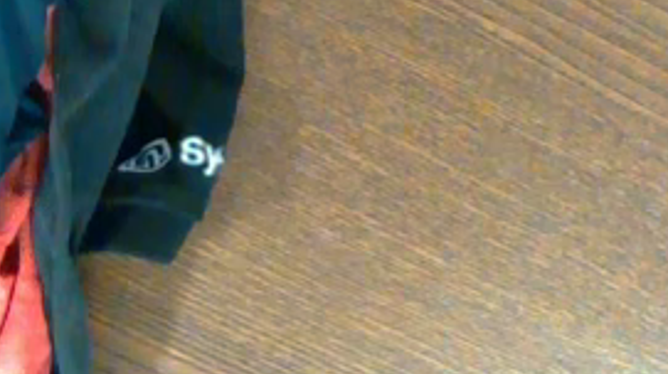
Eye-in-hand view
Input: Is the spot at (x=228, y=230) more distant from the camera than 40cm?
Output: Nope
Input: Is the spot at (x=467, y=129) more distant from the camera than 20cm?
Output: Yep
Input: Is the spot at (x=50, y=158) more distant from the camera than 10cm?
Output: Yep
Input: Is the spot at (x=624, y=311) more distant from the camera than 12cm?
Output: Yep
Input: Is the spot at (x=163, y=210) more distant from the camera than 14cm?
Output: Yep
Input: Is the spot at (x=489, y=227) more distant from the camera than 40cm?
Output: Nope
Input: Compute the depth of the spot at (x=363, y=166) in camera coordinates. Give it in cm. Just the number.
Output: 27.2
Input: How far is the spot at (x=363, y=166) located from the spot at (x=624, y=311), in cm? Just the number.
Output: 10.0
